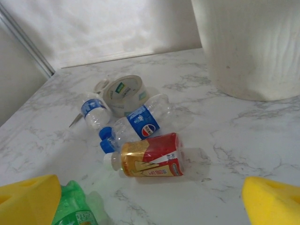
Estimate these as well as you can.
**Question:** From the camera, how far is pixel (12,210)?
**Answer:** 0.063 metres from the camera.

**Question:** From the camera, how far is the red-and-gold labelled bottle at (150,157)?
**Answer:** 0.267 metres from the camera.

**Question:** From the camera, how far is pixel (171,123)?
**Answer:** 0.373 metres from the camera.

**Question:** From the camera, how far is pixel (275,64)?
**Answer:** 0.274 metres from the camera.

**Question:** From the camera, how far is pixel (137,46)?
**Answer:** 0.616 metres from the camera.

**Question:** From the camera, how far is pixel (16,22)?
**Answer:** 0.703 metres from the camera.

